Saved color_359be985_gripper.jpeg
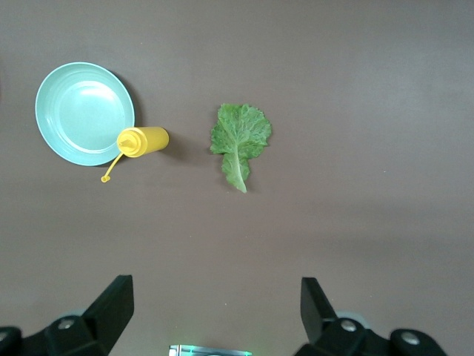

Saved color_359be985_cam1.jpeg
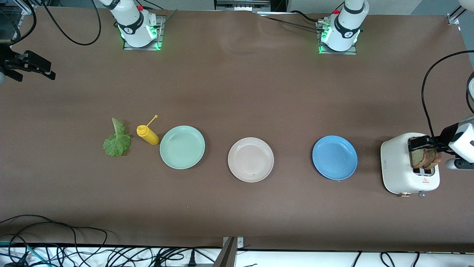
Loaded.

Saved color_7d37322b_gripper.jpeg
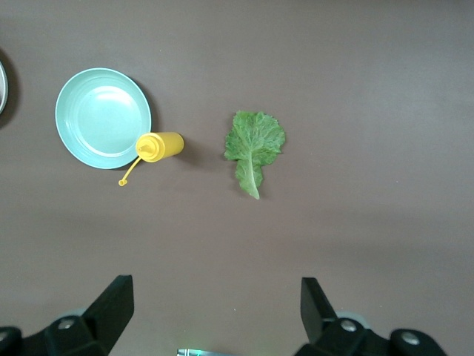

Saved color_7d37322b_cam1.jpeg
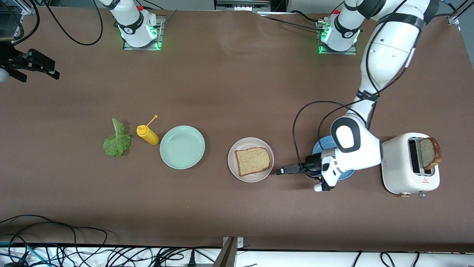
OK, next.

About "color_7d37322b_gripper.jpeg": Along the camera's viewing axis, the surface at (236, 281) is 64.3 cm out.
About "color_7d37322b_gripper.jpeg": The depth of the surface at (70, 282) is 67.0 cm.
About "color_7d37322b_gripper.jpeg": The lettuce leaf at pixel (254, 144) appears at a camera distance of 57.0 cm.
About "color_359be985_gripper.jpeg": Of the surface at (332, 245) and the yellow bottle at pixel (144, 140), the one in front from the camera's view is the yellow bottle at pixel (144, 140).
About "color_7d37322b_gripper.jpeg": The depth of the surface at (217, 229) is 62.5 cm.
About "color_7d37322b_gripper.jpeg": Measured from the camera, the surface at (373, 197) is 59.0 cm away.
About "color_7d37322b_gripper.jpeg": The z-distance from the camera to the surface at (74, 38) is 57.2 cm.
